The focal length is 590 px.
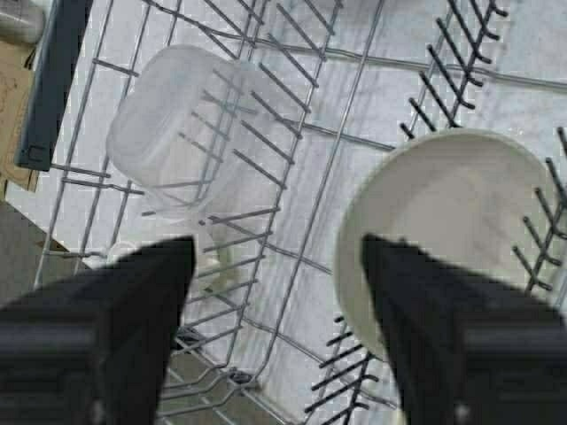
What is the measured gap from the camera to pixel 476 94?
0.454m

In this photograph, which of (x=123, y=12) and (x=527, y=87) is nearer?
(x=527, y=87)

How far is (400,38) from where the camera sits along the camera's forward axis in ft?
1.634

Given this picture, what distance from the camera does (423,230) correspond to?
1.446 feet

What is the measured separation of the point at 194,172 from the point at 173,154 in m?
0.025

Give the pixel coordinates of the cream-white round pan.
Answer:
[443,213]

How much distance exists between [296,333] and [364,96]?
22.3cm

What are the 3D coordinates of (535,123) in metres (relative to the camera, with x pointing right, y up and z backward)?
(0.181, 0.077, -0.425)

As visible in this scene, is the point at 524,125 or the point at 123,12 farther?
the point at 123,12

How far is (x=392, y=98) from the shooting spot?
499 mm

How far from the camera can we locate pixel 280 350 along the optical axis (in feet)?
1.835

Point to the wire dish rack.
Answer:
(292, 133)

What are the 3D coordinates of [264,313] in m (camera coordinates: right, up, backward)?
(-0.020, -0.082, -0.579)

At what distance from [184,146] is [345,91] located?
15.4 cm

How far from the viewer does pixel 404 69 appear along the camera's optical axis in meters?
0.494

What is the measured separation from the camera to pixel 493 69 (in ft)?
1.468

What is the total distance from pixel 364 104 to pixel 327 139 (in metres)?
0.048

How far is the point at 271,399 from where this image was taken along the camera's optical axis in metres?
0.562

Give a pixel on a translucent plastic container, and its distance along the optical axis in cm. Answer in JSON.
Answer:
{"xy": [178, 124], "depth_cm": 48.4}
